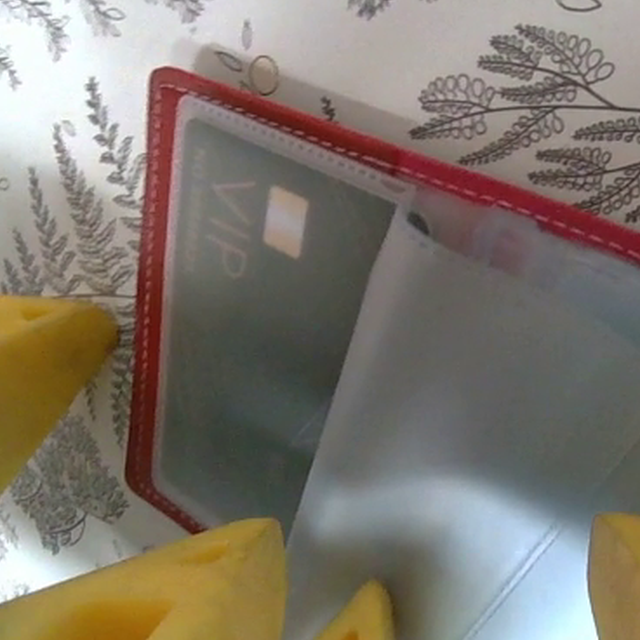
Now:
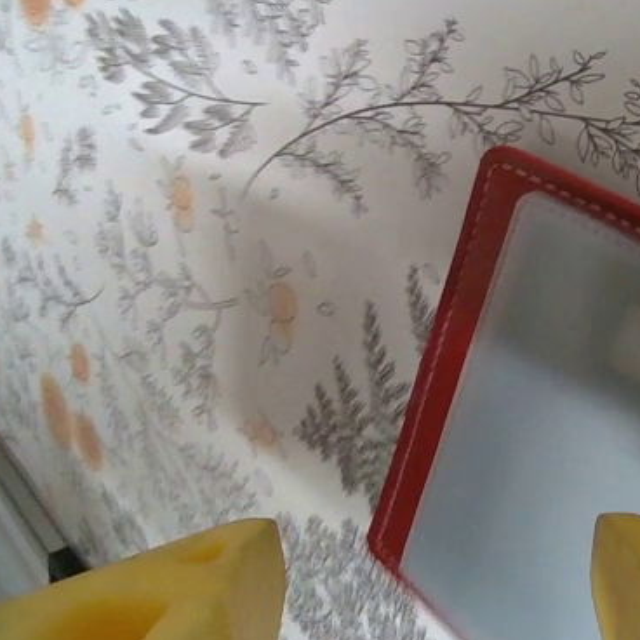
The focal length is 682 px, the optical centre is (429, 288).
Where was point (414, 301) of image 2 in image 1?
[61, 156]
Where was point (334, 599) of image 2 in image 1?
[43, 467]
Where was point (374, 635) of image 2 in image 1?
[75, 490]
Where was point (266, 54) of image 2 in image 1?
out of view
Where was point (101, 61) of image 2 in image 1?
out of view
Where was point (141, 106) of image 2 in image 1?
out of view
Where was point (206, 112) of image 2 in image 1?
out of view
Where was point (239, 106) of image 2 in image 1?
out of view
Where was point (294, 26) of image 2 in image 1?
out of view
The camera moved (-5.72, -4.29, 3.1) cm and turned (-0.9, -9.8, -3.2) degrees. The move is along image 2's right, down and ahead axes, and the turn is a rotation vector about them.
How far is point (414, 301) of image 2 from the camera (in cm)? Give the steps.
In image 1: (61, 156)
Lens distortion: small
Corrected for the turn = (61, 156) rotated by (0.9, 9.8, 3.2) degrees = (207, 139)
Parallax in x = 207 - 414 = -207 px
Pixels from centre = 207 - 429 = -222 px
Depth = (focal length * move right - pixels from centre * move ahead) / parallax = (682 * (-5.72) - (-222) * 3.1) / (-207) = (-3901.04 - (-688.2)) / (-207) = -3212.84 / (-207) = 15.5 cm
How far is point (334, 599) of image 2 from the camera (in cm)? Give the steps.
In image 1: (43, 467)
Lens distortion: small
Corrected for the turn = (43, 467) rotated by (0.9, 9.8, 3.2) degrees = (178, 425)
Parallax in y = 425 - 599 = -174 px
Pixels from centre = 425 - 288 = 137 px
Depth = (focal length * move down - pixels from centre * move ahead) / parallax = (682 * (-4.29) - 137 * 3.1) / (-174) = (-2925.78 - 424.7) / (-174) = -3350.48 / (-174) = 19.3 cm
